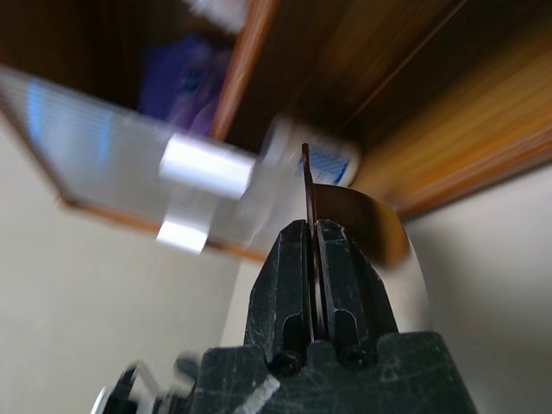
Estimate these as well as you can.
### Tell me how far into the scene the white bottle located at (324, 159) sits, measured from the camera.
308 mm.

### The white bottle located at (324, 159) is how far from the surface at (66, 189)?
289 mm.

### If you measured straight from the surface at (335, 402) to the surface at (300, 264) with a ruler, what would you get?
34 mm.

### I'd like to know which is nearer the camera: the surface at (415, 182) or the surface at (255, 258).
The surface at (415, 182).

